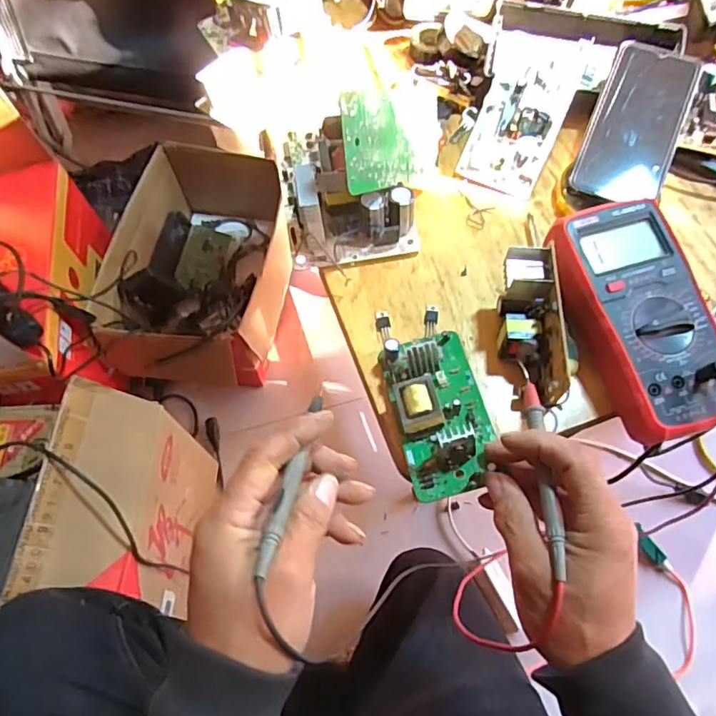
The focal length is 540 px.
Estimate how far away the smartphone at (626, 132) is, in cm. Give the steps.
Edge pixels: (657, 47), (599, 203)
Physical size across the view ≈ 14.7 cm
Size in pixels = √((657 − 599)² + (203 − 47)²) = 166 px
Distance = focal length × physical size ÷ size in pixels = 540 × 14.7 ÷ 166 = 47.8 cm
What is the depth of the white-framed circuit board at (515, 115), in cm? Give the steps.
Edge pixels: (547, 37), (498, 193)
Physical size across the view ≈ 14.7 cm
Size in pixels = √((547 − 498)² + (193 − 37)²) = 164 px
Distance = focal length × physical size ÷ size in pixels = 540 × 14.7 ÷ 164 = 48.4 cm
